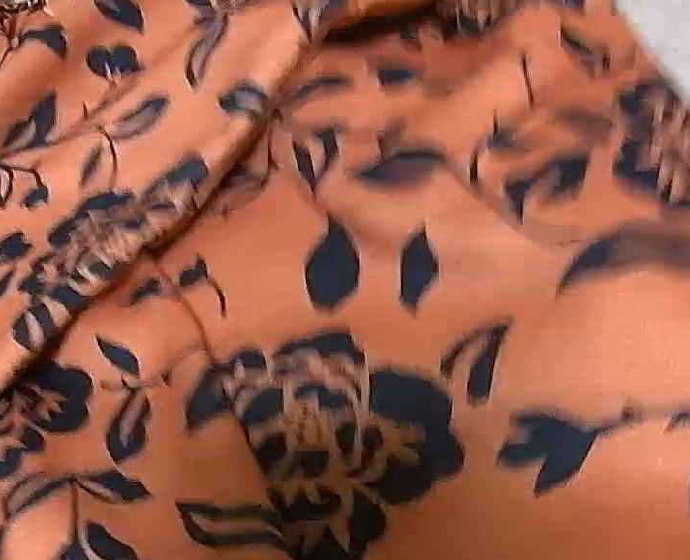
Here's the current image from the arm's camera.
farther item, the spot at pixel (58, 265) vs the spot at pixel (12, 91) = the spot at pixel (12, 91)
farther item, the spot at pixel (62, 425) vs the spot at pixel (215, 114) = the spot at pixel (215, 114)
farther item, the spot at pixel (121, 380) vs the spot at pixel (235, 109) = the spot at pixel (235, 109)
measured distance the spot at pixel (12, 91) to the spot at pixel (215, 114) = 103 millimeters
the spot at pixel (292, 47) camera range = 211 millimeters
